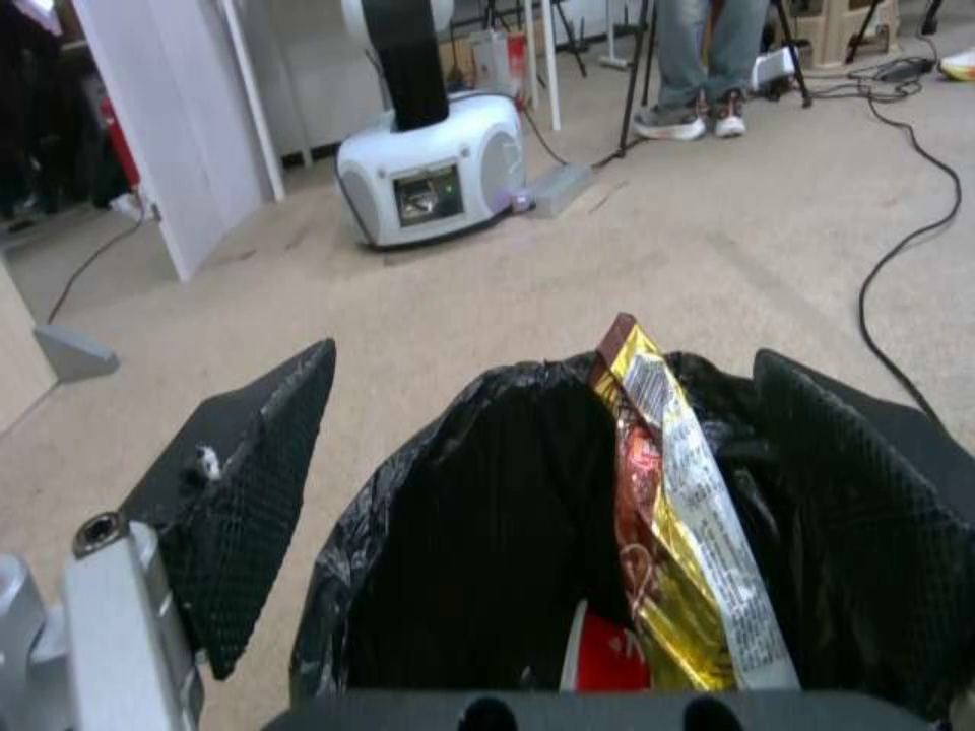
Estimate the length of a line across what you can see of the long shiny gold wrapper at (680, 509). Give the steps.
Actual span ≈ 6.5 cm
Endpoints: (615, 533), (728, 493)
Span in the image = √((728 − 615)² + (533 − 493)²) = 120 px
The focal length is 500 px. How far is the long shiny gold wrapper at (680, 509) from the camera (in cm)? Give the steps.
Depth = focal length × actual span / span in the image = 500 × 6.5 / 120 = 27.1 cm
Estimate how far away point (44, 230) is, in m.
2.638
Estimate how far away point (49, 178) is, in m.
2.837
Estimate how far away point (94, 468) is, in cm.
91.2
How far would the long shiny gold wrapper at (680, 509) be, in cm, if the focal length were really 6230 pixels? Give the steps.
Depth = focal length × actual span / span in the image = 6230 × 6.5 / 120 = 337.5 cm
